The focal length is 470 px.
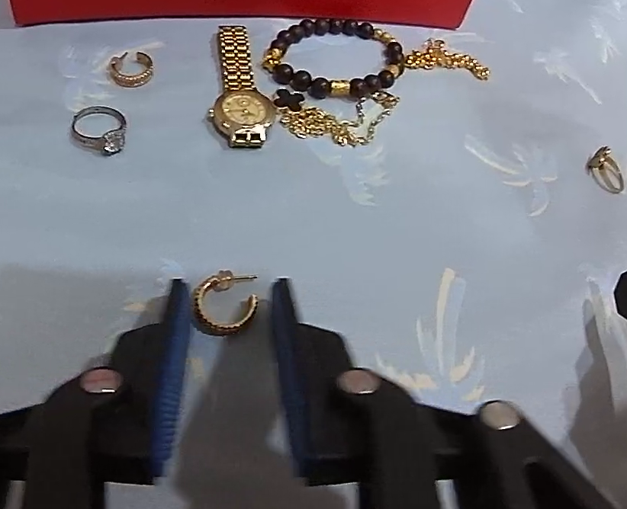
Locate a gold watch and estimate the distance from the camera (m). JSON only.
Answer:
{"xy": [240, 103], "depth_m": 0.163}

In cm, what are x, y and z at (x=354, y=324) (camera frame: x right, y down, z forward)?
(1.2, 2.1, 14.0)

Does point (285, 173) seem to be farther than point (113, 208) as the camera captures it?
Yes

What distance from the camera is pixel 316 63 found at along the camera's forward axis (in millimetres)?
195

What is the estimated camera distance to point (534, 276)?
0.542 ft

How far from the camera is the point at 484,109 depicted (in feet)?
0.683

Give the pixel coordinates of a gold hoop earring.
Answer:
(209,325)

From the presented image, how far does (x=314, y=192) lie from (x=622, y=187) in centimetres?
17.1

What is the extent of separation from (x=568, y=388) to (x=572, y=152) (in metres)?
0.124

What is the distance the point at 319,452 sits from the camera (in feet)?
0.242

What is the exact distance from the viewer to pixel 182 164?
0.499ft

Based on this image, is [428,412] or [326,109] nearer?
[428,412]

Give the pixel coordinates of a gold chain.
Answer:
[336,126]

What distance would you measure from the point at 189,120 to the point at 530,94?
0.181 meters

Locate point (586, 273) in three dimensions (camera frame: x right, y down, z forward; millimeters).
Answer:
(114, 13, 172)

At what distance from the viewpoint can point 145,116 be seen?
0.158 metres

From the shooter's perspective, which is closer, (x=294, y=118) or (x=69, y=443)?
(x=69, y=443)

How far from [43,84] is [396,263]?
0.489 ft

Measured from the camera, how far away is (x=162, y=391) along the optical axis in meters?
0.082

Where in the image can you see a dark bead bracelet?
[332,57]

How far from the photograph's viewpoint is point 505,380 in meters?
0.142
